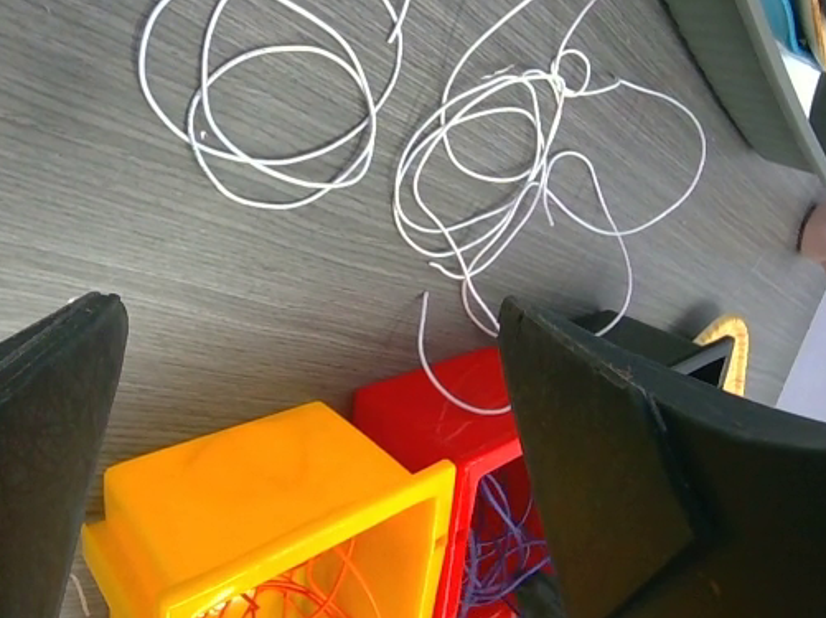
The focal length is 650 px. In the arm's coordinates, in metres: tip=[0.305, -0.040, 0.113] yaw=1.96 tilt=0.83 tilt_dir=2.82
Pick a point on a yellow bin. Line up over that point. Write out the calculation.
Yellow bin: pixel (218, 513)
Where the gripper would land: (145, 215)
Offset right in the image: about -0.001 m
Offset up in the image: about -0.094 m
Image right, in the arm's axes = (cos(yaw), sin(yaw)) = (cos(1.96), sin(1.96)) = (-0.379, 0.925)
Image up, in the arm's axes = (-sin(yaw), cos(yaw)) = (-0.925, -0.379)
Move = offset right * image right + offset up * image up = -0.001 * (-0.379, 0.925) + (-0.094) * (-0.925, -0.379) = (0.087, 0.035) m
Target = tip + move = (0.305, -0.040) + (0.087, 0.035) = (0.392, -0.005) m
Length of the move = sqrt(0.087^2 + 0.035^2) = 0.094 m
Lined up before moving (within 0.02 m)? 0.094 >= 0.02, so no
